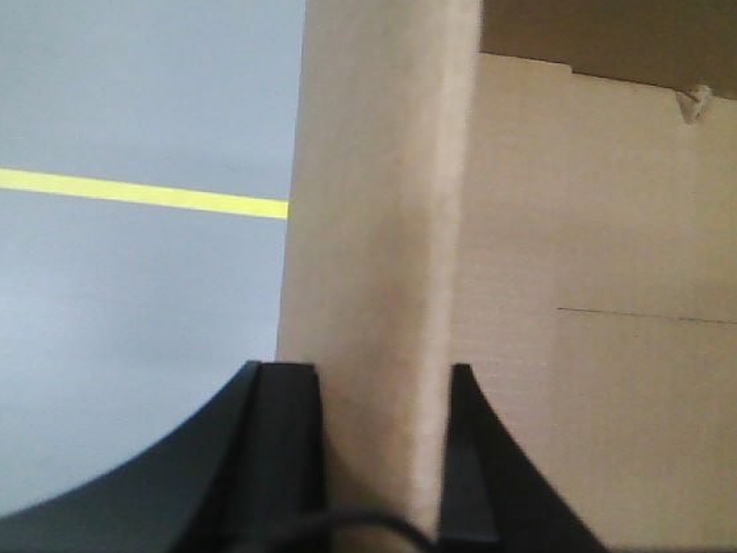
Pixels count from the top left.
Question: Which is the more distant of the box at (379, 208) and the spot at (558, 310)?
Answer: The spot at (558, 310)

Question: Estimate the distance from the camera to the spot at (441, 378).
Answer: 7.3 cm

Question: The spot at (570, 541) or the spot at (696, 191), which one's closer?
Answer: The spot at (570, 541)

Question: the spot at (328, 269) further than 6.3 cm from cam
Answer: Yes

Question: Between the box at (379, 208) and the spot at (441, 378), how far is it?
Answer: 2.7 cm

Question: Which object lies further away from the lens, the spot at (287, 269) or the spot at (98, 523)?
Answer: The spot at (287, 269)

